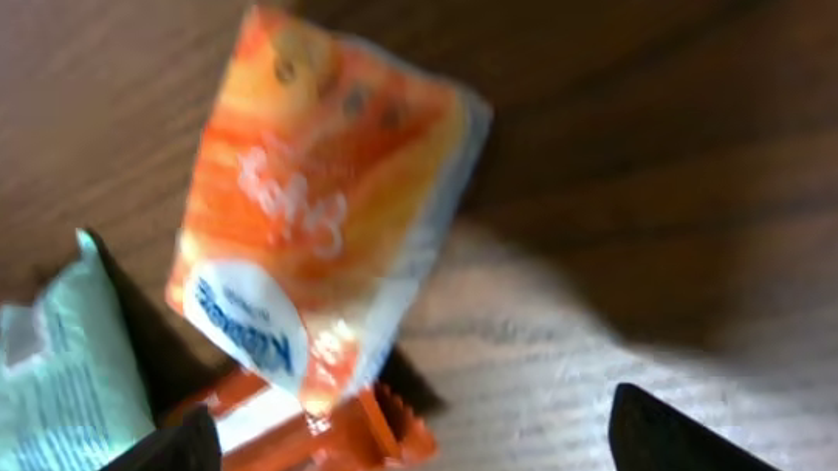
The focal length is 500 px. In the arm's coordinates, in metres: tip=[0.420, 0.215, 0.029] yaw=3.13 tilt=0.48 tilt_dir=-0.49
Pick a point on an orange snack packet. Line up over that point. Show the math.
Orange snack packet: at (322, 213)
Where the gripper would land: (463, 364)
Gap right in the image ≈ -0.019 m
Gap up in the image ≈ 0.042 m
Image right, in the arm's axes = (cos(yaw), sin(yaw)) = (cos(3.13), sin(3.13)) = (-1.000, 0.012)
Image up, in the arm's axes = (-sin(yaw), cos(yaw)) = (-0.012, -1.000)
Move = gap right · image right + gap up · image up = -0.019 · (-1.000, 0.012) + 0.042 · (-0.012, -1.000) = (0.018, -0.042) m
New position = tip + move = (0.420, 0.215) + (0.018, -0.042) = (0.438, 0.173) m
Distance to move = √(0.018² + (-0.042)²) = 0.046 m
Already lined up (within 0.02 m)? 0.046 ≥ 0.02, so no
